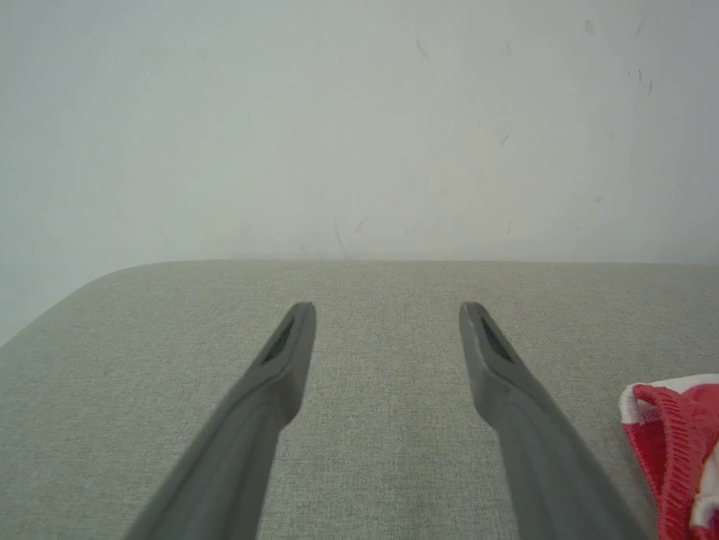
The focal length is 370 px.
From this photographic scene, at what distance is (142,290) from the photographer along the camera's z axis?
41.4 centimetres

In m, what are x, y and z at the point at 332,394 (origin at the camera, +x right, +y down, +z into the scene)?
(-0.017, 0.082, 0.250)

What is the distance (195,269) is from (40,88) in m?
0.349

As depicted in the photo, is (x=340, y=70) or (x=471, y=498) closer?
(x=471, y=498)

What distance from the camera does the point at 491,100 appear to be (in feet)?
1.514

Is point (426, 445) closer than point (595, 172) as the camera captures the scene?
Yes

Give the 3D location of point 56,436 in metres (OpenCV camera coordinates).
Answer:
(-0.190, 0.105, 0.248)

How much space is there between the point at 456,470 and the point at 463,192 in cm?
41.5

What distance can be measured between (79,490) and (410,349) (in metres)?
0.212

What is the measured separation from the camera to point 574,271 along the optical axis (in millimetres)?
388

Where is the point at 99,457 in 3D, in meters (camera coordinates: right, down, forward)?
(-0.152, 0.111, 0.231)

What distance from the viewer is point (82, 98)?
520 millimetres

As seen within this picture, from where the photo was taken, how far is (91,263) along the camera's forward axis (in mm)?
665

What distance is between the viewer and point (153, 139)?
541 mm

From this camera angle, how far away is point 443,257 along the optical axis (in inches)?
23.22

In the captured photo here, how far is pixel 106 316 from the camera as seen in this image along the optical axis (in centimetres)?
37.1

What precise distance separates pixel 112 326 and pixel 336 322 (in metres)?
0.204

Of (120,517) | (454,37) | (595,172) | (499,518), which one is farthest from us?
(595,172)

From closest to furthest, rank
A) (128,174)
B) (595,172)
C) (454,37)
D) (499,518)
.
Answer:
(499,518), (454,37), (595,172), (128,174)

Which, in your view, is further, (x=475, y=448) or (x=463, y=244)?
(x=463, y=244)

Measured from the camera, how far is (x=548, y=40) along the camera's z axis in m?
0.418

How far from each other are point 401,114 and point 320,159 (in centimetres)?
12.9

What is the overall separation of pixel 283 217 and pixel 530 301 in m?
0.389
